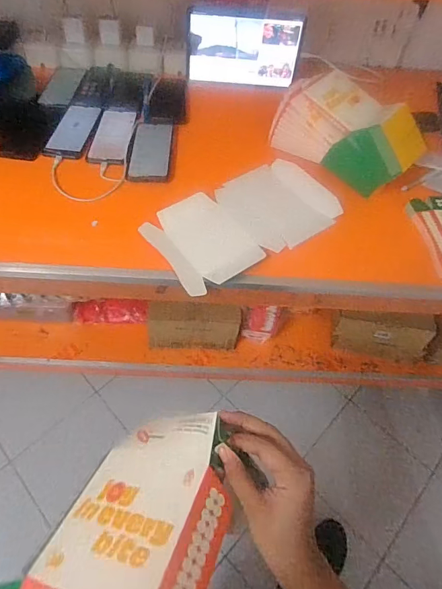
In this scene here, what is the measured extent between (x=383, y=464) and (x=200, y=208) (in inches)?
38.64

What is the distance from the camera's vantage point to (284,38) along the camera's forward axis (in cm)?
78.1

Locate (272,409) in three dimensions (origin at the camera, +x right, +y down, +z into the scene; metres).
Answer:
(0.157, 0.342, 1.307)

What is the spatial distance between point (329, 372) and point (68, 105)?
1.00 meters

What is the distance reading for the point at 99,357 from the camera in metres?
1.31

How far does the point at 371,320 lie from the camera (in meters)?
1.17

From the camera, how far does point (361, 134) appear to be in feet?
2.04

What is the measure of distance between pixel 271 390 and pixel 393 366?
35.7 cm

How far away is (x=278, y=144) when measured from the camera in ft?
2.40

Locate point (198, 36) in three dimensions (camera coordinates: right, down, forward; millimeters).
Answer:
(-48, -548, 793)

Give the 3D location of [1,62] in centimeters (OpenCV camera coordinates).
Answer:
(-44.0, -46.5, 74.3)

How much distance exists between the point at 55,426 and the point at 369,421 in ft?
3.14

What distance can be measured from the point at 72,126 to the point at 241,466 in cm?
68.1

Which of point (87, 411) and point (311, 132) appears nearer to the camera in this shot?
point (311, 132)

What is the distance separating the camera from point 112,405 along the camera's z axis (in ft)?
4.32

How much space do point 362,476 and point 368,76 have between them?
1.13 metres

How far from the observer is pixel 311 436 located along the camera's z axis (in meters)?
1.31

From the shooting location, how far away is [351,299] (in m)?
1.18

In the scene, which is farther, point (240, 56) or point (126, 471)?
point (240, 56)

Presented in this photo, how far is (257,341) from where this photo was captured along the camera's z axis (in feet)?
4.10

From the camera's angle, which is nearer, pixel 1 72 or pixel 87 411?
pixel 1 72

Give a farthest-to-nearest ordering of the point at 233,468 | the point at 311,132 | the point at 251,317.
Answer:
the point at 251,317 → the point at 311,132 → the point at 233,468

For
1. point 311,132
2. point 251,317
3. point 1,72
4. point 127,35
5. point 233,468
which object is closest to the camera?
point 233,468
